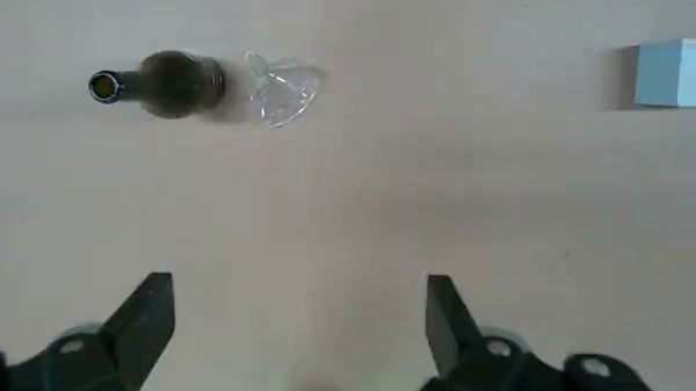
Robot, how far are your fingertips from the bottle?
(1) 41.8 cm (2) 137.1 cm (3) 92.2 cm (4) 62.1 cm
1
